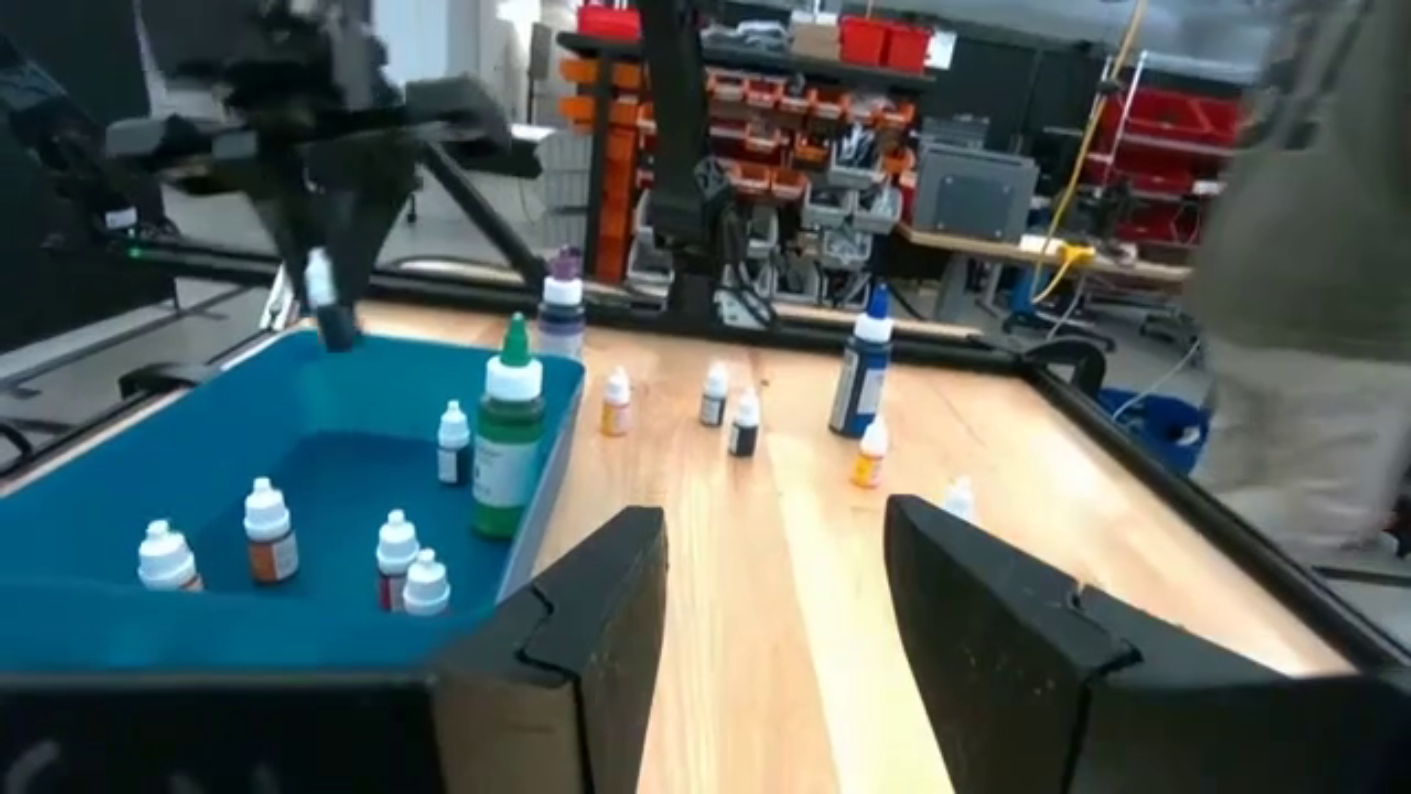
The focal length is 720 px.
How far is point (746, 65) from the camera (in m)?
2.150
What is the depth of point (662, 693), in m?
0.296
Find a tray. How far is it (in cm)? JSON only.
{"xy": [316, 417], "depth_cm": 44.9}
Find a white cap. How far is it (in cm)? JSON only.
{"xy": [164, 552], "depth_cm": 26.7}
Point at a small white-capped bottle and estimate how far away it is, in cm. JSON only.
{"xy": [267, 514], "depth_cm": 31.0}
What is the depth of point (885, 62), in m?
2.089
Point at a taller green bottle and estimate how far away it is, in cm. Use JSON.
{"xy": [512, 404], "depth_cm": 34.8}
